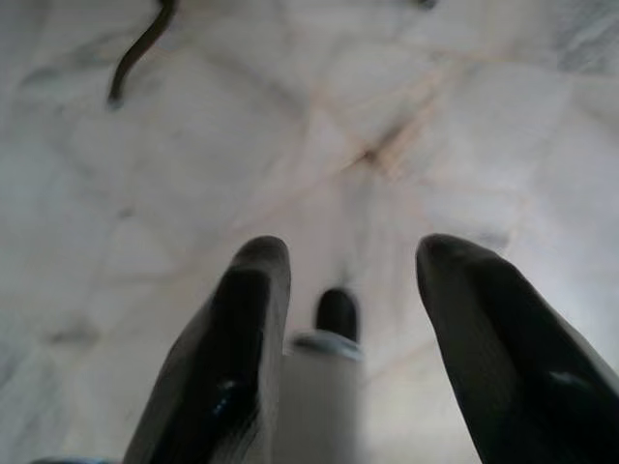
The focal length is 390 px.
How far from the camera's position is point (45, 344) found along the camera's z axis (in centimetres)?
76.0

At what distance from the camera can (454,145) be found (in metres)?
0.66

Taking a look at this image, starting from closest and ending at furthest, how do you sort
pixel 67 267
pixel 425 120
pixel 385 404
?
1. pixel 385 404
2. pixel 425 120
3. pixel 67 267

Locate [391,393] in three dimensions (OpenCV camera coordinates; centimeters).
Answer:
(12.6, 25.3, 59.8)

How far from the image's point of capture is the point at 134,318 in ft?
2.43

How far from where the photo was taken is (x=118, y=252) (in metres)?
0.77

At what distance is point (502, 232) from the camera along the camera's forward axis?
0.62 meters

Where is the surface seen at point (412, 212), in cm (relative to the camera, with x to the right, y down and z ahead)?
(17.2, -2.8, 65.1)

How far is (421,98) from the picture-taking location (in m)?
0.69

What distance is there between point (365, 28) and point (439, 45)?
0.15m

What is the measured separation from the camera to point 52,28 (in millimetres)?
855

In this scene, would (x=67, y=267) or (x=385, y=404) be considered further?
(x=67, y=267)

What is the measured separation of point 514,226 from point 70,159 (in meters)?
0.85

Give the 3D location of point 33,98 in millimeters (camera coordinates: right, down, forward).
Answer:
(-592, -282, 836)

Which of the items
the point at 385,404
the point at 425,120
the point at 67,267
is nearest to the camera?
the point at 385,404

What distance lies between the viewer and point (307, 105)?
0.74 metres

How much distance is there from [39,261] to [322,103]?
2.129 feet

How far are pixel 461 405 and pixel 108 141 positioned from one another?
0.87 meters

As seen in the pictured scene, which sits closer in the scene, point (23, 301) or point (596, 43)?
point (596, 43)

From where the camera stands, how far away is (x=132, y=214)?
77.5 cm

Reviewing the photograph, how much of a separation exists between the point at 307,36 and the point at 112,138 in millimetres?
447

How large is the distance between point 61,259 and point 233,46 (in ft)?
1.82
